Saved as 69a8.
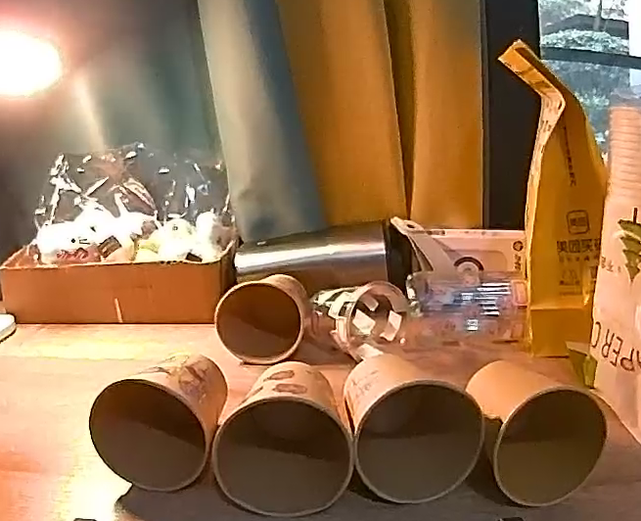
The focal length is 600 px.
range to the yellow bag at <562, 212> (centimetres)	46.5
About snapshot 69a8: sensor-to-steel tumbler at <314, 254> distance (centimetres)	58.4
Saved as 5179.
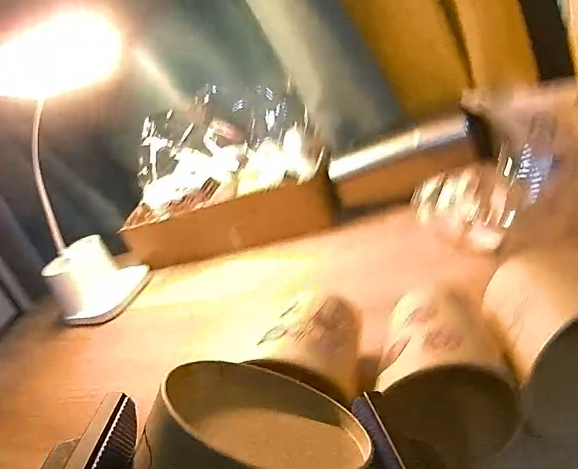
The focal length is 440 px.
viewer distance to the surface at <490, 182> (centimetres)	33.4
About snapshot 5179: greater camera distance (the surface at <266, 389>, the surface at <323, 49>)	surface at <323, 49>
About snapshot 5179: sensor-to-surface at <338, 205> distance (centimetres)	47.8
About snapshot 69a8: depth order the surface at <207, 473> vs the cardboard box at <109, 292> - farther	cardboard box at <109, 292>
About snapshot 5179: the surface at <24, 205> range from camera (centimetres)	59.7
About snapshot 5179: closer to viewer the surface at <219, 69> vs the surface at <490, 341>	surface at <490, 341>
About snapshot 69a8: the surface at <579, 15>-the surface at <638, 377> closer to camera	surface at <638, 377>
